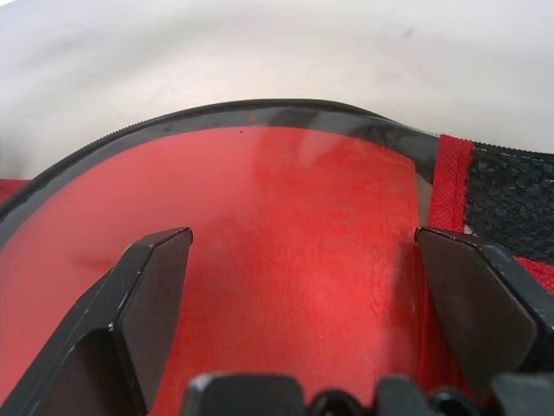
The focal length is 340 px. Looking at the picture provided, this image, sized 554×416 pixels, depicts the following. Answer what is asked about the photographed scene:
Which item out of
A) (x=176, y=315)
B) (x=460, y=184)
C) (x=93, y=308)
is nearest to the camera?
(x=93, y=308)

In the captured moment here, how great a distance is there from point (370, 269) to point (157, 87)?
0.541ft

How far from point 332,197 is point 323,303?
1.54 inches

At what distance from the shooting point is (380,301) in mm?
98

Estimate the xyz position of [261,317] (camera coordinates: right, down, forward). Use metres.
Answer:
(-0.004, 0.030, 0.100)

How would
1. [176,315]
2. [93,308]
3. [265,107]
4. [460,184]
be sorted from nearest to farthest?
[93,308], [176,315], [460,184], [265,107]

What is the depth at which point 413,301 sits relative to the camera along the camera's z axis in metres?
0.095

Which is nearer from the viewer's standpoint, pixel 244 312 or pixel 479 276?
pixel 479 276

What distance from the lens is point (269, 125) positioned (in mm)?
148

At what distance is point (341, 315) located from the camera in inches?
3.77

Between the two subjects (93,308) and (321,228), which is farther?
(321,228)

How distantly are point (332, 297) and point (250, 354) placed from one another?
0.091 feet

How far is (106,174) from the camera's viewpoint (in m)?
0.144

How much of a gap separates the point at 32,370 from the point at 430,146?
12.8 cm

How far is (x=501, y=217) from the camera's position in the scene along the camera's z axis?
0.102 metres

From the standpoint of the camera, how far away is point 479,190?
10.6cm

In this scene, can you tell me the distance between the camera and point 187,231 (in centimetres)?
9.7

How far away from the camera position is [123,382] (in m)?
0.062

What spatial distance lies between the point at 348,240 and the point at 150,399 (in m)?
0.069

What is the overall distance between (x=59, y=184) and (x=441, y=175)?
0.490 feet

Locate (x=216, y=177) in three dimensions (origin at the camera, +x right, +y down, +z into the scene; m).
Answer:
(-0.024, -0.015, 0.139)

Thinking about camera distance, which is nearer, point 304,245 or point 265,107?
point 304,245

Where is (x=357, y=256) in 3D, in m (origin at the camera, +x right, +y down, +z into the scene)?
(0.025, 0.013, 0.105)
